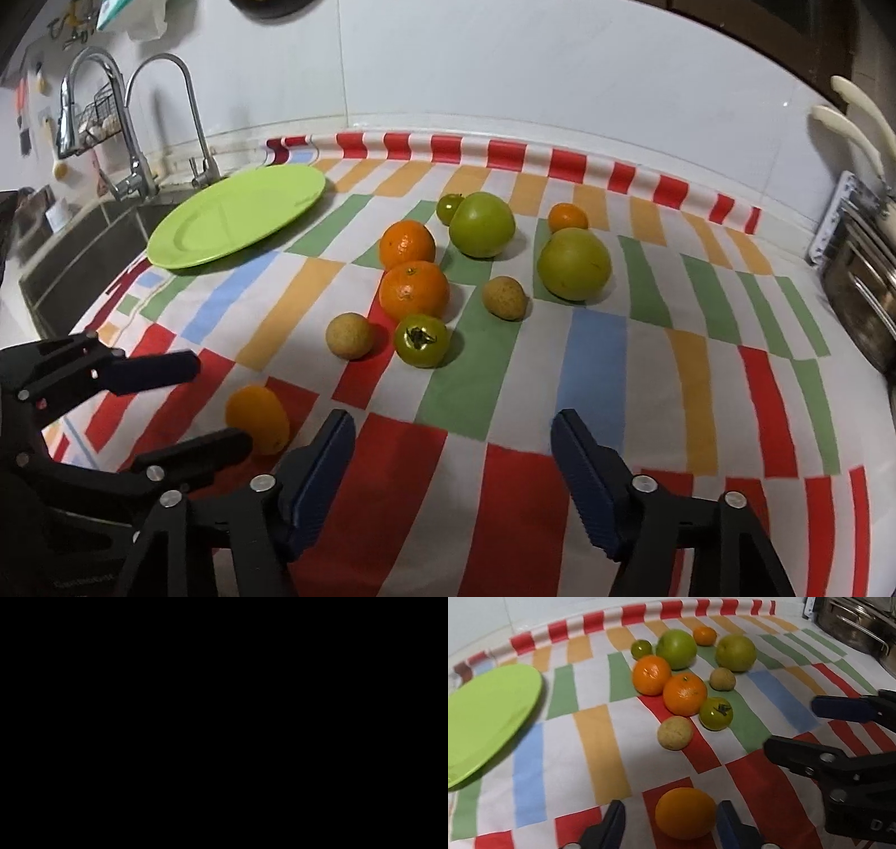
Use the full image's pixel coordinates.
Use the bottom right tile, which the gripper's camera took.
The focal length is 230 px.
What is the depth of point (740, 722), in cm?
21.0
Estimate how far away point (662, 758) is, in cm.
18.3
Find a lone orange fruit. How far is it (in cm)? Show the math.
Position in the image: (685, 813)
Endpoints: (682, 840), (687, 787)
Span in pixels = √((687 − 682)² + (840 − 787)²) = 53 px
Physical span ≈ 3.2 cm
Depth = focal length × physical span ÷ span in pixels = 230 × 3.2 ÷ 53 = 13.9 cm
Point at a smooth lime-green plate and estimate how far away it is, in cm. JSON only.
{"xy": [475, 728], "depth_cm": 20.2}
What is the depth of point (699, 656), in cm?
29.5
